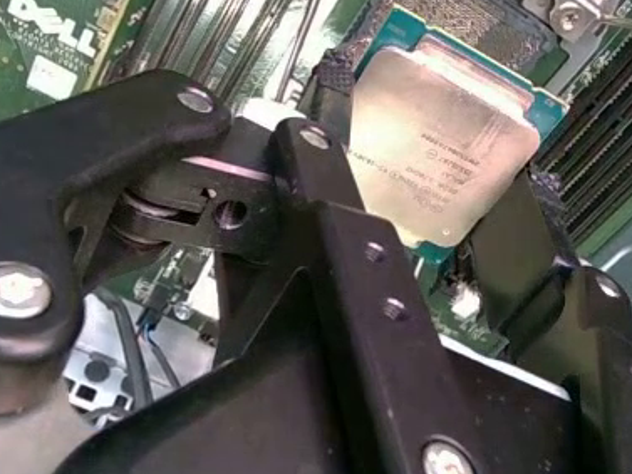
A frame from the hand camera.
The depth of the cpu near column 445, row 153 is 145 mm.
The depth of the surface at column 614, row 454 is 75 mm.
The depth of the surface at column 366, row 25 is 186 mm.
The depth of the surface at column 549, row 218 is 134 mm.
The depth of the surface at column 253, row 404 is 67 mm.
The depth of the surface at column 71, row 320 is 65 mm.
